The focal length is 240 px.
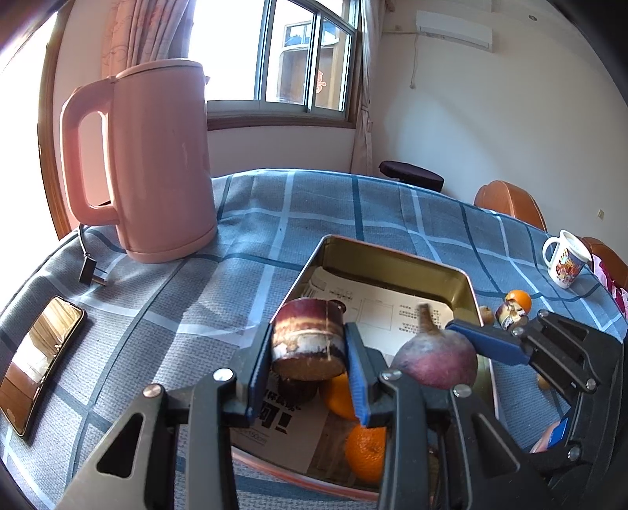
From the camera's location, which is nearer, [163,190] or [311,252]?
[163,190]

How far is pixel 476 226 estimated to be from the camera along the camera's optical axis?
34.7 cm

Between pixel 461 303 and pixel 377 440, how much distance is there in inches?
6.30

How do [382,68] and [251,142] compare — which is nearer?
[251,142]

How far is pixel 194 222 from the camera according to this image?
256 millimetres

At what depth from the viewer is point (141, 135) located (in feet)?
0.555

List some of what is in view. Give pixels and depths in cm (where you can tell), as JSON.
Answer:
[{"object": "dark fruit", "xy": [292, 388], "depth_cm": 12.9}, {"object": "printed mug", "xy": [565, 258]}, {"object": "phone", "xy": [39, 360]}, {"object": "pink kettle", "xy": [156, 156], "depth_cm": 19.1}, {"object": "gold metal tin", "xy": [392, 255], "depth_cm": 21.5}]

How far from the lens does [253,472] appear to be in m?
0.096

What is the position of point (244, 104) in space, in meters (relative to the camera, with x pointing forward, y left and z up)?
(1.035, 0.335, 0.876)

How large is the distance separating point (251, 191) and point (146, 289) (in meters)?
0.215

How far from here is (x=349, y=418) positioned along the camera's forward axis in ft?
0.385

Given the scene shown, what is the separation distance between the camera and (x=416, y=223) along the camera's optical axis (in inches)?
13.22

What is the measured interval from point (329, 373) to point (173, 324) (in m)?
0.140

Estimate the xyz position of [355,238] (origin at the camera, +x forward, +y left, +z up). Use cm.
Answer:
(30.9, -6.3, 4.0)

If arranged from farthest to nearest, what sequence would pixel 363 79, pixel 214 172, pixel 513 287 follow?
pixel 363 79, pixel 214 172, pixel 513 287

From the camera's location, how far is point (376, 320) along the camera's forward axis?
20.2cm

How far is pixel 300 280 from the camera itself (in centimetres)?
17.3

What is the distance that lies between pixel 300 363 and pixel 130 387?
12.8 cm
